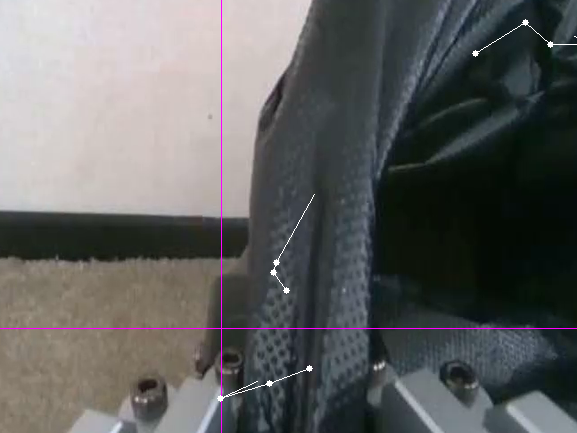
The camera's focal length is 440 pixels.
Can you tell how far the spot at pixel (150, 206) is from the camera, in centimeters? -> Roughly 51.6 centimetres
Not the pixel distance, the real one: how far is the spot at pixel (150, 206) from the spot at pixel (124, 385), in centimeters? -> Roughly 15.8 centimetres
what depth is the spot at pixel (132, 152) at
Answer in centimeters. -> Roughly 46.5 centimetres
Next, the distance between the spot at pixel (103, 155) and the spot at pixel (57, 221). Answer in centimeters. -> Roughly 9.0 centimetres
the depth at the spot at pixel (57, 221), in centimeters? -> Roughly 48.3 centimetres
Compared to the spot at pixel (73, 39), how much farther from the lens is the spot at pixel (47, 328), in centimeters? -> Roughly 8.0 centimetres
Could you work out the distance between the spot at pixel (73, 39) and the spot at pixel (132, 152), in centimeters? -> Roughly 11.3 centimetres
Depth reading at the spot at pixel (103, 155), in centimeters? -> Roughly 45.6 centimetres
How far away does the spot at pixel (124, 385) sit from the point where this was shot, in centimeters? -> Roughly 45.2 centimetres
